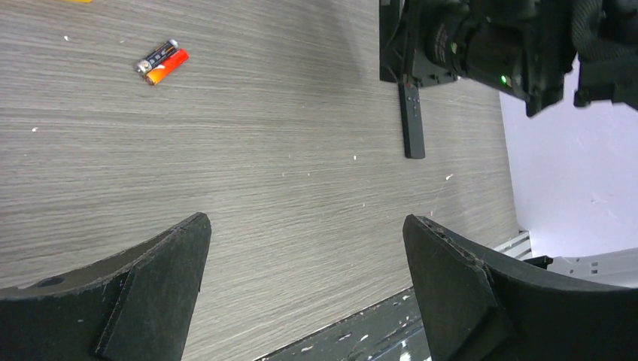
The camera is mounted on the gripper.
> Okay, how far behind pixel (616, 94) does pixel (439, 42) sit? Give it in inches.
3.4 in
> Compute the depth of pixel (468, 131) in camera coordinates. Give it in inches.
25.0 in
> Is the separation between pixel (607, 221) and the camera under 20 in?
no
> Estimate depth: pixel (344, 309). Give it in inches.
15.0 in
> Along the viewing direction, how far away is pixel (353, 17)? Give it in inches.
17.7 in
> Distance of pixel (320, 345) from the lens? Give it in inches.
13.9 in
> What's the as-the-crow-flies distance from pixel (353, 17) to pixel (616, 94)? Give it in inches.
13.3 in
